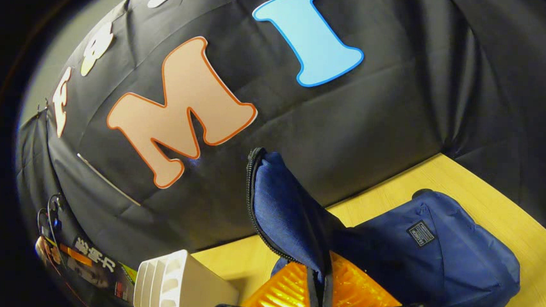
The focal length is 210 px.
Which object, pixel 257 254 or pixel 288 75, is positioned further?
pixel 257 254

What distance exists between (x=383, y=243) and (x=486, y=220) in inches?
8.38

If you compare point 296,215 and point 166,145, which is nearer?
point 296,215

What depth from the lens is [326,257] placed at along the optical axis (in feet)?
0.373

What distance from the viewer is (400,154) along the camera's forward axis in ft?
1.452

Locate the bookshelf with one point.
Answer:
[175,288]

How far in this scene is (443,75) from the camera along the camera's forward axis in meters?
0.332

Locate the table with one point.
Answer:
[521, 245]

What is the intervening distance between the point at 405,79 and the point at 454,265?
1.405 feet

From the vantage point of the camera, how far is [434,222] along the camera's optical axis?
9.05 inches

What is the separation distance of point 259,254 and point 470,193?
0.573 meters

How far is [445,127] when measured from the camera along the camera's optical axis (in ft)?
1.290

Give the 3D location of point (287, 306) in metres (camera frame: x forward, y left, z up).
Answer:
(0.068, -0.001, -0.077)

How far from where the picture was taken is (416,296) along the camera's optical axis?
147 millimetres

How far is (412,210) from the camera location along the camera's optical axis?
10.89 inches

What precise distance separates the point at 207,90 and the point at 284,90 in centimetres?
17.0

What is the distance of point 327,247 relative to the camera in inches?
5.17

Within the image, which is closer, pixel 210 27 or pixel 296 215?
pixel 296 215

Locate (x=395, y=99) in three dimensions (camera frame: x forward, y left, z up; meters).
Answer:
(0.387, -0.266, 0.145)
